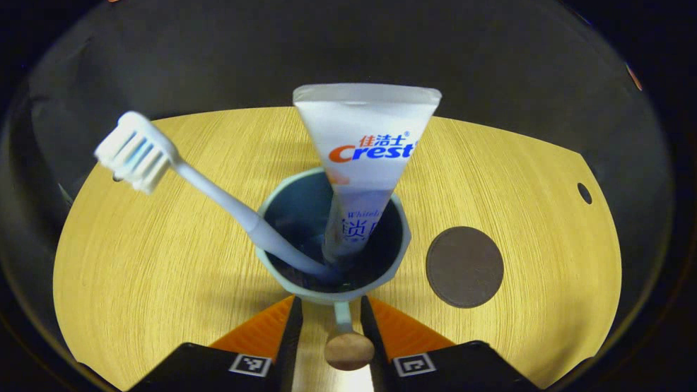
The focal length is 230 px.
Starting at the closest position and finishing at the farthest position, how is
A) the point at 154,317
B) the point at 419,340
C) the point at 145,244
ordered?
the point at 419,340, the point at 154,317, the point at 145,244

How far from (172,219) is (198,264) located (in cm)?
10.6

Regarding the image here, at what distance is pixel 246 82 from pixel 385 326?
340mm

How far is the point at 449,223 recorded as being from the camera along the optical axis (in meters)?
0.297

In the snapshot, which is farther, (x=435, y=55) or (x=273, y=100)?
(x=273, y=100)

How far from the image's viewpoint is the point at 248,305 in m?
0.224

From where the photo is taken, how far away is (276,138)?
0.363 m

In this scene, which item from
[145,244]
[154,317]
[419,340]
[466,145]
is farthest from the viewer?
[466,145]

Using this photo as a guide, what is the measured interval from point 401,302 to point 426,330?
16.6cm

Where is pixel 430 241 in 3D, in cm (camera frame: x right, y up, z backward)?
(11.0, -6.8, -28.2)

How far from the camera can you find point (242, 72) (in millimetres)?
236

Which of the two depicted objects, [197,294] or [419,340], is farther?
[197,294]

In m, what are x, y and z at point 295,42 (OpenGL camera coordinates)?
(-0.054, 0.200, -0.195)

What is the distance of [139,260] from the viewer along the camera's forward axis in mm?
230

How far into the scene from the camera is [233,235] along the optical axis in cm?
27.4

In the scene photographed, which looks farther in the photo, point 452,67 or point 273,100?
point 273,100

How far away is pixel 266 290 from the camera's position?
0.781 ft

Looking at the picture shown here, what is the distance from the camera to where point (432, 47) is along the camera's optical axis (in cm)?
18.8

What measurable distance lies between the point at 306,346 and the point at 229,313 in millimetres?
106

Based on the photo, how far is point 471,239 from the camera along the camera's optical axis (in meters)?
0.281

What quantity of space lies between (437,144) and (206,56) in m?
0.396

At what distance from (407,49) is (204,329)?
1.496ft

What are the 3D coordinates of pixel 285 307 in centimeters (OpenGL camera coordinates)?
(-3.6, -7.6, -11.6)
